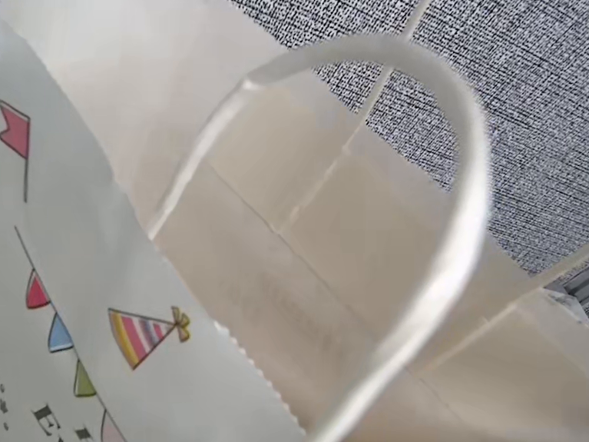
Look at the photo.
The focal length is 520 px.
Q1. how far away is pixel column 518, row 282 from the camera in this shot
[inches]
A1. 7.3in

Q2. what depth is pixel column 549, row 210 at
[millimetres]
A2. 741mm

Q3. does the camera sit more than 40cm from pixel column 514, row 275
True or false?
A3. False

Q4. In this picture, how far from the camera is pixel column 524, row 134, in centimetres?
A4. 63.8cm

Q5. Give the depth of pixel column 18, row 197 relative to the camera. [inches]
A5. 5.0in

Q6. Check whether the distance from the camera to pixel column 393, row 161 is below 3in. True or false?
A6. False

